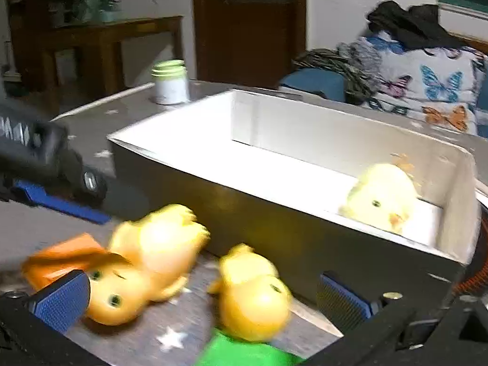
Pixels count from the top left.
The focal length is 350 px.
- To slide the plush chick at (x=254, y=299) horizontally in the image until it touches the green-lidded white jar, which way does the plush chick move, left or right?
(a) right (b) left
- (b)
- If someone meant to list the plush chick and the green-lidded white jar from left to right but mistakenly went right to left, which would they name first, the green-lidded white jar or the plush chick?
(a) the plush chick (b) the green-lidded white jar
- (a)
- If y counts upward from the bottom of the image, does max(y of the plush chick, y of the green-lidded white jar) equal the y of the plush chick?
(a) yes (b) no
- (b)
- Judging sizes from this photo as if everything were the same distance away, would you overestimate or underestimate the size of the green-lidded white jar relative to the plush chick?
(a) underestimate (b) overestimate
- (a)
